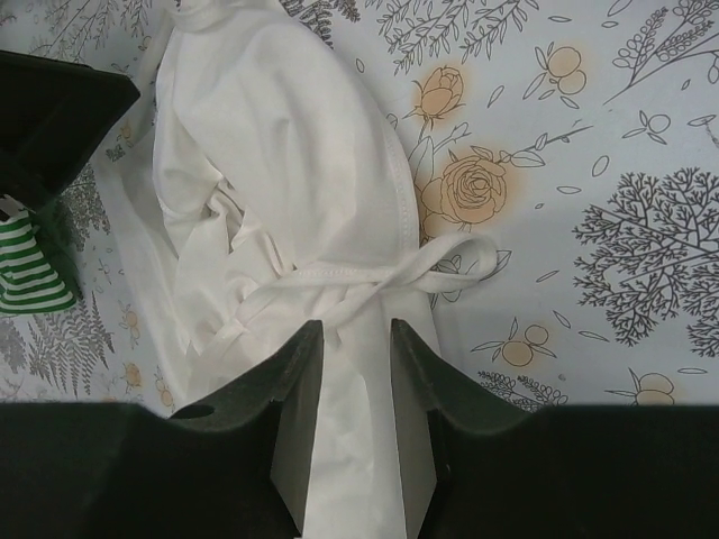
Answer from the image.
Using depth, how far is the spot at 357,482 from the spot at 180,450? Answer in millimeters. About 207 millimeters
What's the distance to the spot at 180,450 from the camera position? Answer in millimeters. About 42 millimeters
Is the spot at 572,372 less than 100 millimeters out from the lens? No
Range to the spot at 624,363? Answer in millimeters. About 155 millimeters
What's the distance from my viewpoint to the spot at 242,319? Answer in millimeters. About 214 millimeters
